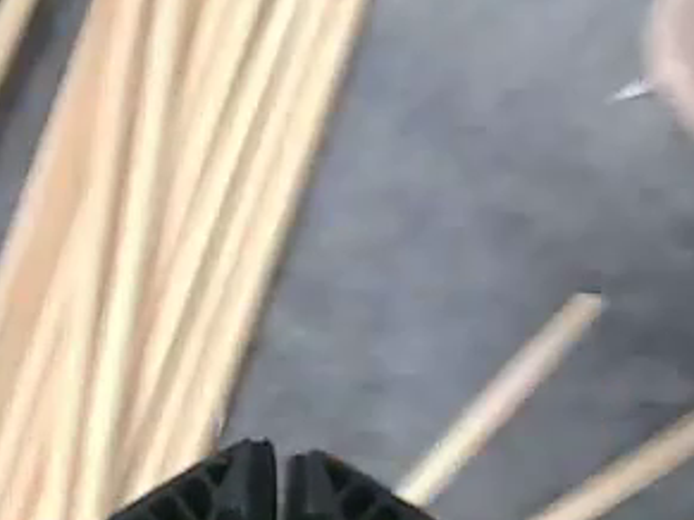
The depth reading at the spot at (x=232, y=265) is 224 millimetres.
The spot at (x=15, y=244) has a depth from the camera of 219 millimetres.
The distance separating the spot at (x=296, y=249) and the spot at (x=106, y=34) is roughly 58 millimetres.
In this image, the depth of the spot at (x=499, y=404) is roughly 223 millimetres.
